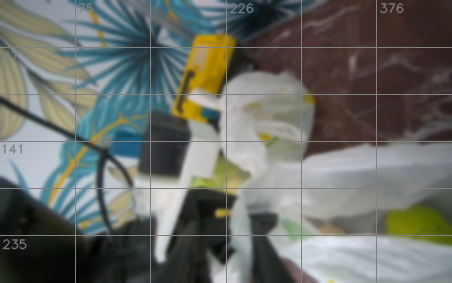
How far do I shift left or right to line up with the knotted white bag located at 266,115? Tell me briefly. About 9.0 cm right.
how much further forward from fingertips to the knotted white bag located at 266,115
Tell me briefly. Around 25.4 cm forward.
